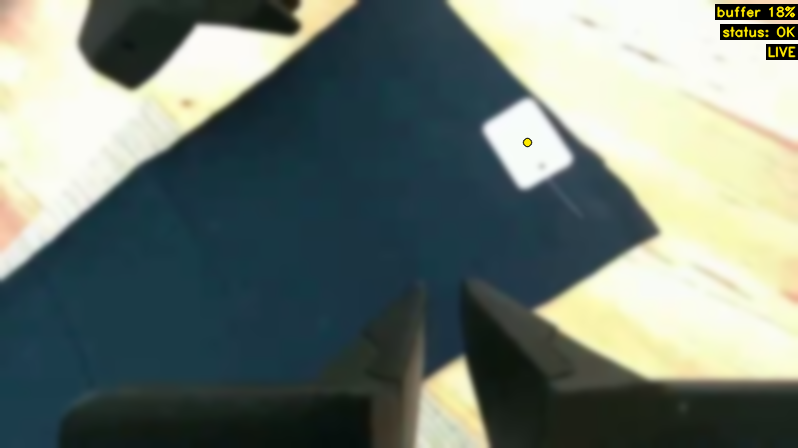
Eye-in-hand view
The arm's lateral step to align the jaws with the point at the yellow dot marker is seven centimetres right.
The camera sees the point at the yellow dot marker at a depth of twenty-five centimetres.
